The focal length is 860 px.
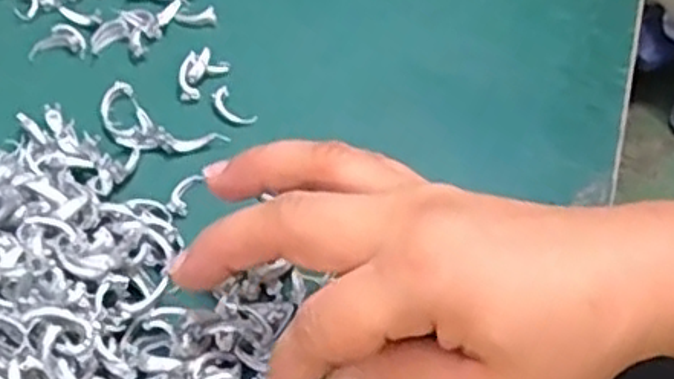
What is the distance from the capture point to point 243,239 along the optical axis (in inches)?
10.39

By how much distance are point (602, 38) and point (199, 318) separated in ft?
0.760

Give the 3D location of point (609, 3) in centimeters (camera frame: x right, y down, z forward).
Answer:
(13.4, -9.1, 41.5)

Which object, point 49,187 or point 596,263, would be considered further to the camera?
point 49,187

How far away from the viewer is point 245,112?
37.1 centimetres

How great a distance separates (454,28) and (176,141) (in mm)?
141

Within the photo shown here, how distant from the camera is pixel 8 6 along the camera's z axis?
414mm

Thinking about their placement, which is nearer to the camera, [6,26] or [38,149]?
[38,149]

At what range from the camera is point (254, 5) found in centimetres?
41.7

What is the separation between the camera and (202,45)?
397 mm

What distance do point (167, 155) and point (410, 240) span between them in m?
0.147

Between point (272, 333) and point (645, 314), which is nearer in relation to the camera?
point (645, 314)

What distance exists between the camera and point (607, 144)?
36.1cm

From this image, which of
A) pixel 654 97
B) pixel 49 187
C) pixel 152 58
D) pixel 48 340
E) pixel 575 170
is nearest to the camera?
pixel 48 340

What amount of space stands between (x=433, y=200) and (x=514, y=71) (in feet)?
0.511

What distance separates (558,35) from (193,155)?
180 millimetres

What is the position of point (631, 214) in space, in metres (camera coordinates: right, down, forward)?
(0.092, 0.008, 0.265)

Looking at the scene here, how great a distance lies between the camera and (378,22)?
16.10 inches

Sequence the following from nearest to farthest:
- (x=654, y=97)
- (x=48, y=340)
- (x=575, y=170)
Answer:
(x=48, y=340)
(x=575, y=170)
(x=654, y=97)

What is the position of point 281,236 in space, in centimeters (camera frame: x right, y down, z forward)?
(-1.6, 1.4, 25.9)

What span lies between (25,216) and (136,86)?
3.90 inches

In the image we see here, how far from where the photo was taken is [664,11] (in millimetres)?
1210

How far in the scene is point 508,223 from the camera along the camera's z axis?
0.244m
